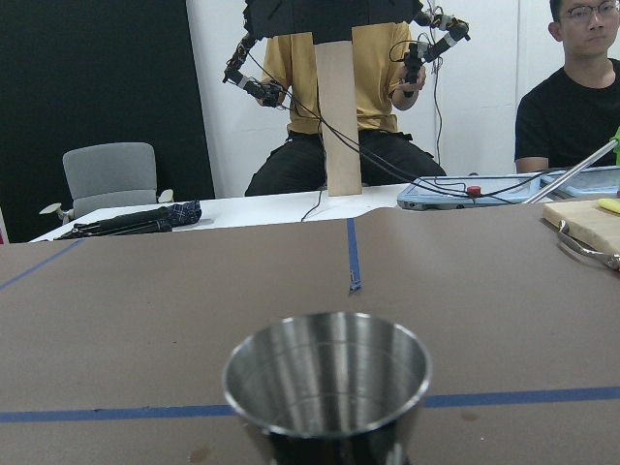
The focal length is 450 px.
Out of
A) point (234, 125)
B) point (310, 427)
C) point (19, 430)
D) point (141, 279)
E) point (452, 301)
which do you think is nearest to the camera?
point (310, 427)

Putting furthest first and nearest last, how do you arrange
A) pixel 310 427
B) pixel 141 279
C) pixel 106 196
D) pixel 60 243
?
pixel 106 196 → pixel 60 243 → pixel 141 279 → pixel 310 427

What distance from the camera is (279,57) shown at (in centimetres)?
171.2

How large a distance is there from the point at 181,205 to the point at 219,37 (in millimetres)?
1569

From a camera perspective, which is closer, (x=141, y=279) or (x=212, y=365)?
(x=212, y=365)

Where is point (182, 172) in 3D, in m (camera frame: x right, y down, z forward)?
(-0.683, -0.332, 2.404)

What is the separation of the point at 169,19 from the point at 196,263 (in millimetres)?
2063

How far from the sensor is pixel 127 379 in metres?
0.313

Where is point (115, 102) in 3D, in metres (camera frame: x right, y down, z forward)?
(-0.998, -0.681, 2.305)

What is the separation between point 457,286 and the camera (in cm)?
40.1

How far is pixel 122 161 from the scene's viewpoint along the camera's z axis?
229.4 centimetres

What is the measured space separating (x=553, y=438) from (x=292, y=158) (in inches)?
52.77

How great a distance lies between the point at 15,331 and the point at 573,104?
1556mm

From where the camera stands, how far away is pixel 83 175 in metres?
2.271

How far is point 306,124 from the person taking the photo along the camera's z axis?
1.639m

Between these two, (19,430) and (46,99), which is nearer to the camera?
(19,430)

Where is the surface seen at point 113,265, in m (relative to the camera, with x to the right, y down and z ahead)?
(-0.240, 0.038, 0.549)

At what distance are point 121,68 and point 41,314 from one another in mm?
2153

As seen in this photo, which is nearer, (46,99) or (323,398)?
(323,398)

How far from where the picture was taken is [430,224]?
1.902 ft

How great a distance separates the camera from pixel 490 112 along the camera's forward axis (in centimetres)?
239.4

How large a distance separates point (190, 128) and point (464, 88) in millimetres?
1449

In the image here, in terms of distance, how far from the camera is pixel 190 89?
2.288 meters
